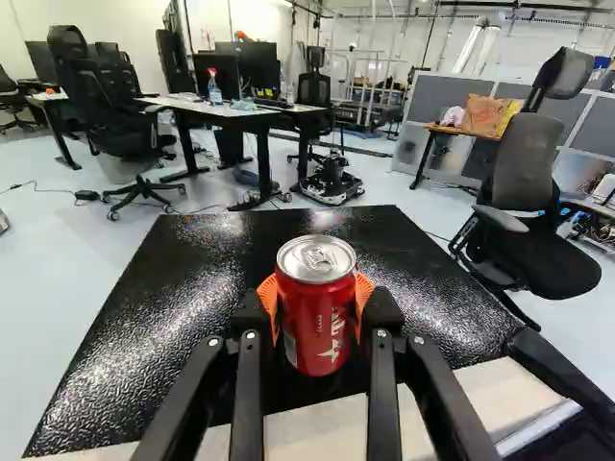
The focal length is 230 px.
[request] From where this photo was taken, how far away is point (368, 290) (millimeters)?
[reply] 165 mm
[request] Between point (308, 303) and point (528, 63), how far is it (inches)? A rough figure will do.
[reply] 334 in
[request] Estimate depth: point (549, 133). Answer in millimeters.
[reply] 1034 mm
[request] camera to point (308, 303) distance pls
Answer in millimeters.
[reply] 153 mm
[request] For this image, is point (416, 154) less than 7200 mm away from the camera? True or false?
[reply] True
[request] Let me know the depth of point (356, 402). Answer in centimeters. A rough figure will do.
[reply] 19 cm
